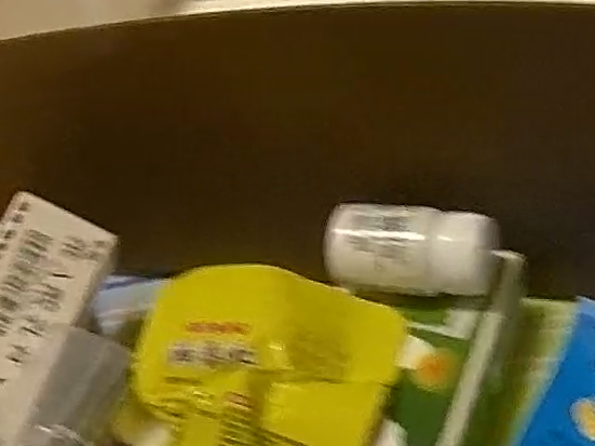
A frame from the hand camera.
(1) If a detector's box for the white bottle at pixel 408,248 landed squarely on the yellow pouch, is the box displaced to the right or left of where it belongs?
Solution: left
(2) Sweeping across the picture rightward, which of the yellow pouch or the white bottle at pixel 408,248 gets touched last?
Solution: the white bottle
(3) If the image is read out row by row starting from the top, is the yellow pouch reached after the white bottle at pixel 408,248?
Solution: yes
